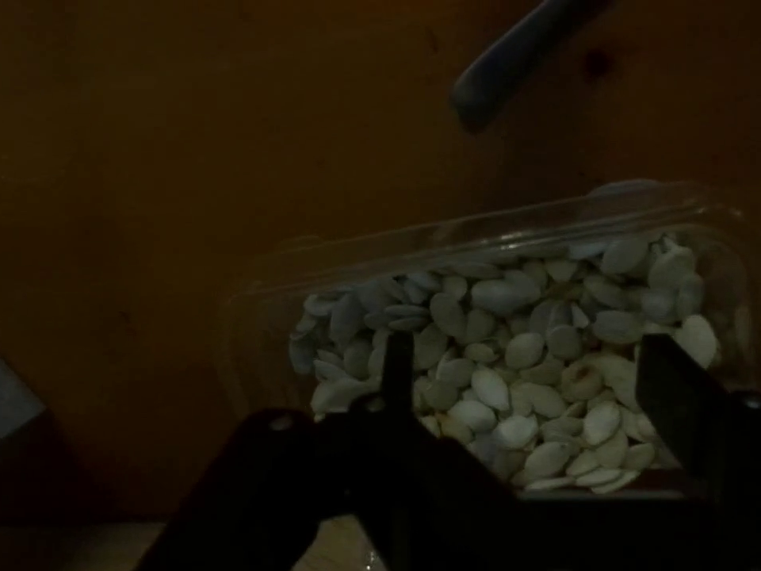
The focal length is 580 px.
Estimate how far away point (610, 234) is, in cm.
20.2
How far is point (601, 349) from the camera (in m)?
0.22
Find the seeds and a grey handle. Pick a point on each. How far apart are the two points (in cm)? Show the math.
Seeds: pixel (491, 388), depth ≈ 22.1 cm
Grey handle: pixel (515, 63), depth ≈ 20.7 cm
Difference across the image ≈ 11.8 cm
Depth difference = 22.1 − 20.7 = 1.4 cm
Straight-line distance = √(difference across the image² + depth difference²) = √(11.8² + 1.4²) = 11.9 cm
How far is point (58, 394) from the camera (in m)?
0.32
